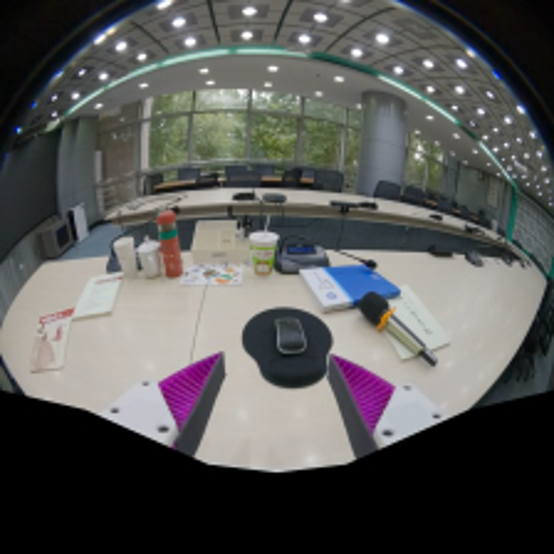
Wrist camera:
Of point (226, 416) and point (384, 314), point (226, 416) is lower.
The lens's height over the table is 14.7 inches.
